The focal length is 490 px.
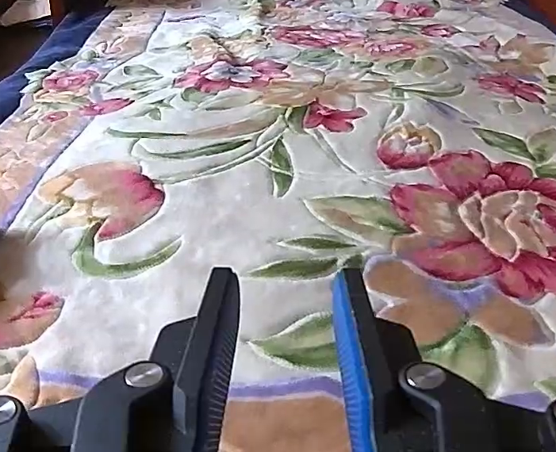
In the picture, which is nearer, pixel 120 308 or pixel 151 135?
pixel 120 308

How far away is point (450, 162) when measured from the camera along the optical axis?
572mm

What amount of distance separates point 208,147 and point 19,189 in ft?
0.796

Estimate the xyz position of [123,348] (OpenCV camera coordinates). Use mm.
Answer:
(-115, 94, 347)

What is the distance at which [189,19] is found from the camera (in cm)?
118.0

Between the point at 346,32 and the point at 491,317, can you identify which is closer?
the point at 491,317

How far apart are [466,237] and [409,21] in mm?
879

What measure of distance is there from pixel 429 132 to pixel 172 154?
341mm

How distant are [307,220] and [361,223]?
5.3cm

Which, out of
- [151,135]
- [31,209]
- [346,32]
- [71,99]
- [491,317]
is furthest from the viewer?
[346,32]

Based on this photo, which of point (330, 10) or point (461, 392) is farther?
point (330, 10)

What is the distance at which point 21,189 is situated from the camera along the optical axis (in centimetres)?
52.3

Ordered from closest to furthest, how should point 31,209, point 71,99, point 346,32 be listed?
point 31,209
point 71,99
point 346,32

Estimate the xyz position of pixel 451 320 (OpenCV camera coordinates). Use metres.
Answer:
(0.136, 0.077, 0.364)

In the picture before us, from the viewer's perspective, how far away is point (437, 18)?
1.147 metres

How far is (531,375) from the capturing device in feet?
1.007

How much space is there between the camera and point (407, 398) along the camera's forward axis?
0.083 metres

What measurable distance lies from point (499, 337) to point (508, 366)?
31mm

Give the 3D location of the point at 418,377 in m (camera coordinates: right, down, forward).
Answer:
(0.025, 0.028, 0.084)

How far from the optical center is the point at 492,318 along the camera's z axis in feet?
1.192

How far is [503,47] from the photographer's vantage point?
93.6cm

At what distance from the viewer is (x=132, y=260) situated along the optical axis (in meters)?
0.430

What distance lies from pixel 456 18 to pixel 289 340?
108.2 cm
